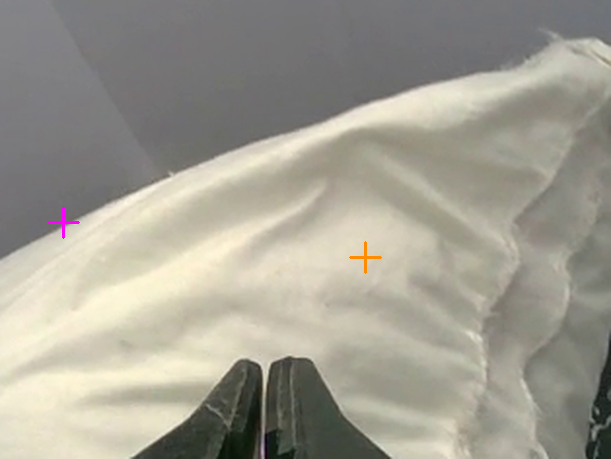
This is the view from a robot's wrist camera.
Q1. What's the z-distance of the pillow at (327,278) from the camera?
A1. approx. 21.6 cm

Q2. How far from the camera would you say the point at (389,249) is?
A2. approx. 22.4 cm

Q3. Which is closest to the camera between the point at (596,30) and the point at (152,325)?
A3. the point at (152,325)

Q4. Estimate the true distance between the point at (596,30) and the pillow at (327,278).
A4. approx. 41.7 cm

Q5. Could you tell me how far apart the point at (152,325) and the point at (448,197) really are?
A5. approx. 9.5 cm

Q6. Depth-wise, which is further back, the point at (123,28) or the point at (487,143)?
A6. the point at (123,28)

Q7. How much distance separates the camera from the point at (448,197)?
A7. approx. 23.2 cm

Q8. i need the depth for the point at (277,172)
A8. approx. 22.4 cm

